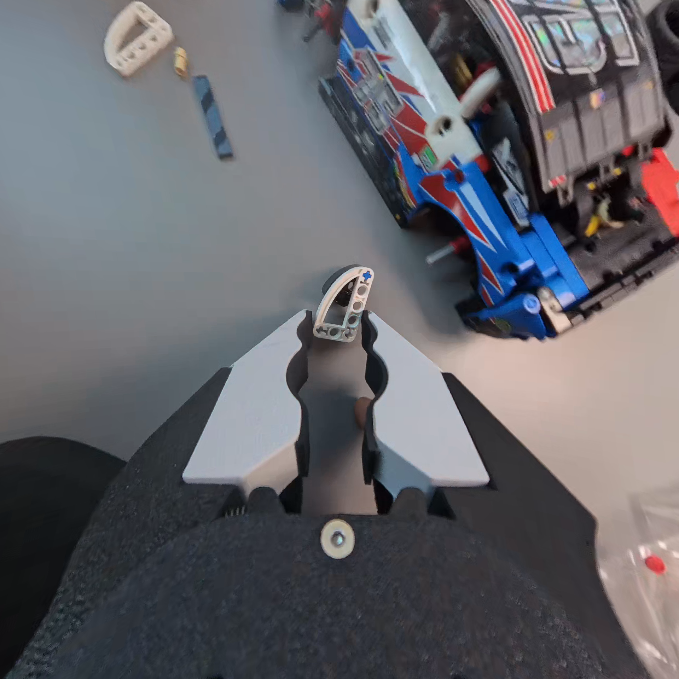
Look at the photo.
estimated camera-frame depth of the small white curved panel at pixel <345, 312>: 6 inches
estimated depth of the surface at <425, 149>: 5 inches
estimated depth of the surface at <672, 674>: 5 inches
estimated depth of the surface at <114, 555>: 2 inches
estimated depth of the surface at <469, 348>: 7 inches
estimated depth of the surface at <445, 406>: 3 inches
